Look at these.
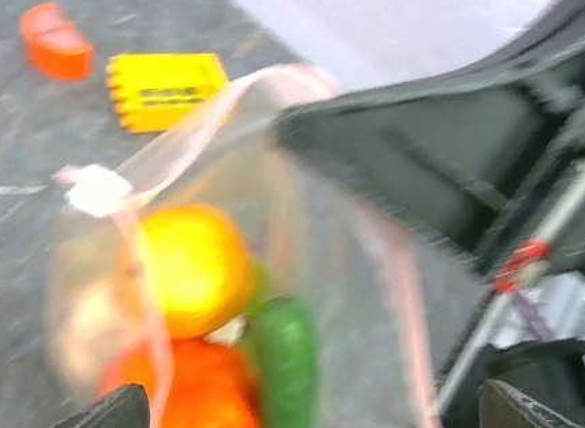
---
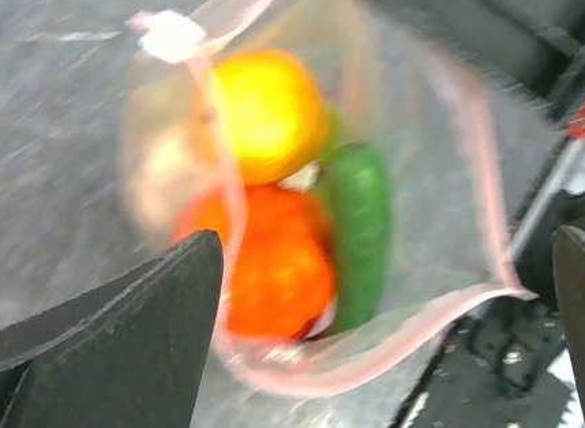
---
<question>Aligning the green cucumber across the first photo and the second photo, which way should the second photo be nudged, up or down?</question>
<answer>down</answer>
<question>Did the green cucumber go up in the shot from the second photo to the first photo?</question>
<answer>no</answer>
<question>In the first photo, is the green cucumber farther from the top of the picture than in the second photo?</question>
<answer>yes</answer>
